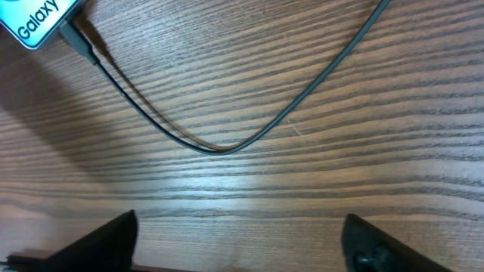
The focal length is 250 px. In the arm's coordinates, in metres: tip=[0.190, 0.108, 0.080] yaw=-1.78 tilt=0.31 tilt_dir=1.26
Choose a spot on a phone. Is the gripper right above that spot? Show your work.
Phone: at (31, 17)
Going straight down, the gripper lands at: (279, 136)
Gap right in the image ≈ -0.196 m
Gap up in the image ≈ 0.081 m
Image right, in the arm's axes = (cos(yaw), sin(yaw)) = (cos(-1.78), sin(-1.78)) = (-0.208, -0.978)
Image up, in the arm's axes = (-sin(yaw), cos(yaw)) = (0.978, -0.208)
Move = gap right * image right + gap up * image up = -0.196 * (-0.208, -0.978) + 0.081 * (0.978, -0.208) = (0.120, 0.175) m
Goal = tip + move = (0.190, 0.108) + (0.120, 0.175) = (0.310, 0.283) m
Distance to move = sqrt(0.120^2 + 0.175^2) = 0.212 m
Lined up (within 0.02 m)? 0.212 >= 0.02, so no
